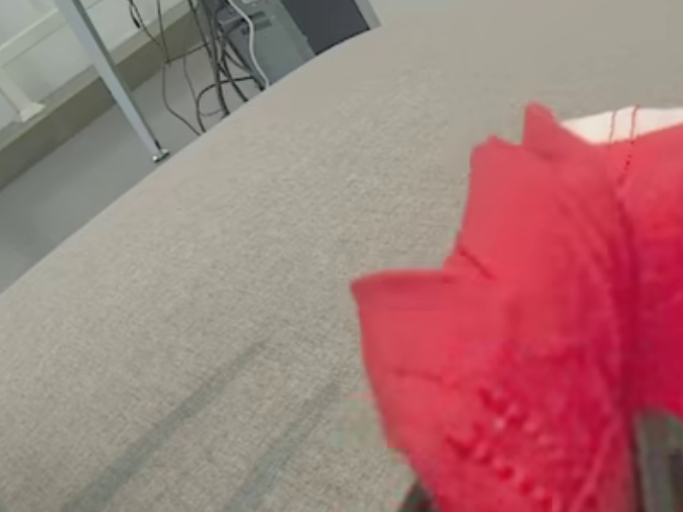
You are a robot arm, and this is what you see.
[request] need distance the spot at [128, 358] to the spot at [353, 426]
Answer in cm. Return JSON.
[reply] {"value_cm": 14.4}
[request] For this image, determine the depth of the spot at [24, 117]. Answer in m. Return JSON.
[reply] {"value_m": 2.006}
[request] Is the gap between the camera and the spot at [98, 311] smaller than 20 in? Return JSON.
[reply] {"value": true}
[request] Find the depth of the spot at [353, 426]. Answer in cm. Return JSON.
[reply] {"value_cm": 21.7}
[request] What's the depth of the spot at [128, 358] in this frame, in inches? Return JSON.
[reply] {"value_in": 13.3}
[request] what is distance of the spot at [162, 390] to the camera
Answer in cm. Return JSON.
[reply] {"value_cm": 29.8}
